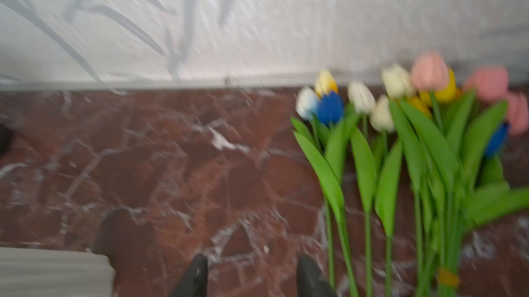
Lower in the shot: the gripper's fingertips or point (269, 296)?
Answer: point (269, 296)
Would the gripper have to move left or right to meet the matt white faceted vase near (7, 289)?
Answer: left
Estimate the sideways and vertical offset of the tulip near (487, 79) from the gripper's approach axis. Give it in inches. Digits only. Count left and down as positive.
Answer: -11, -1
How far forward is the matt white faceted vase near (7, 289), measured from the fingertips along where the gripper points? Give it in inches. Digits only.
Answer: 2
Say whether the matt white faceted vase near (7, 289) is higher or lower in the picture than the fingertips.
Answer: lower
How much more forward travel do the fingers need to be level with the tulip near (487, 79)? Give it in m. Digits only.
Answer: 0.19
